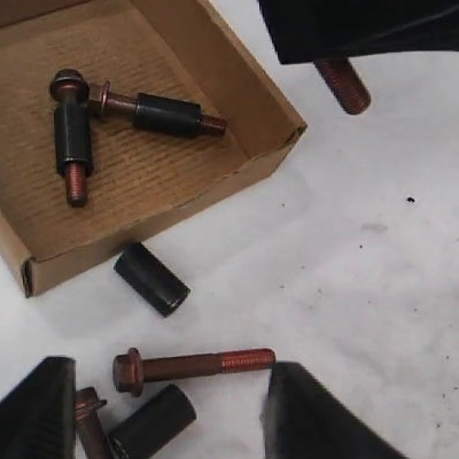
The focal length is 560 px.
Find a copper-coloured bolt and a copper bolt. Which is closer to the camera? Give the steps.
Copper-coloured bolt: pixel (160, 114), depth ≈ 29.8 cm
Copper bolt: pixel (339, 71), depth ≈ 18.3 cm
Depths: 18.3 < 29.8
Answer: copper bolt
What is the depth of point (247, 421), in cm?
25.1
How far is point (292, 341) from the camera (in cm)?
27.2
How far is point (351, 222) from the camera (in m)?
0.309
